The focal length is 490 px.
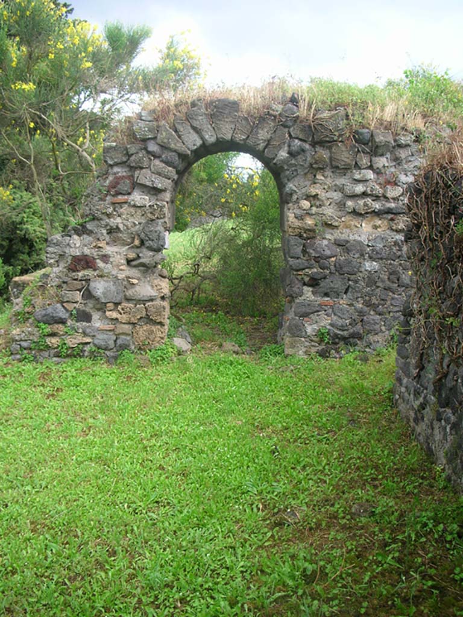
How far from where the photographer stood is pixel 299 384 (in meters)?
5.13

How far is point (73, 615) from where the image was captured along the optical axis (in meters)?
2.33

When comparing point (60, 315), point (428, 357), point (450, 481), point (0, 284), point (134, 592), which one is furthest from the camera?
point (0, 284)

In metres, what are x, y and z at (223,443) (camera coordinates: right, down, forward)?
(-0.06, 1.08, 3.88)

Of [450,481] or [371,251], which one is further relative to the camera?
[371,251]

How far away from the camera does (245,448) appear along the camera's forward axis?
3.78 meters

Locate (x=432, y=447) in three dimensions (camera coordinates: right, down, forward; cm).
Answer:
(139, 96, 337)

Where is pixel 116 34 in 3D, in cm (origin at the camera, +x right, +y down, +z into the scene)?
(-291, -694, 1234)

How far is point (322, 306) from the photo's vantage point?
6.18 metres

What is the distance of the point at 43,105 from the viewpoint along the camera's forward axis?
11188 mm

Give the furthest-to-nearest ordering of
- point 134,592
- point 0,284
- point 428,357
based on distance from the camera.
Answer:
1. point 0,284
2. point 428,357
3. point 134,592

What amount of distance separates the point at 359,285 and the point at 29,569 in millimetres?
4783

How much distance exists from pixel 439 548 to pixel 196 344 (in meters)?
4.46

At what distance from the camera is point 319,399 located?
4.66m

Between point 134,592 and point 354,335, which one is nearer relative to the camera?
point 134,592

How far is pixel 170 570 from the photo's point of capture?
8.44ft

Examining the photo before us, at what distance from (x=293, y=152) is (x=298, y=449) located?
3.76 meters

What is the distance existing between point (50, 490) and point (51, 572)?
0.77m

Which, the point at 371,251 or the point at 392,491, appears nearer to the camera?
the point at 392,491

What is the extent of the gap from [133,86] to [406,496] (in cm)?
1201

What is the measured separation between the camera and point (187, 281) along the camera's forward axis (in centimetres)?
938

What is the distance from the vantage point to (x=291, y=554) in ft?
8.69

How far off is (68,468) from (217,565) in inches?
60.0
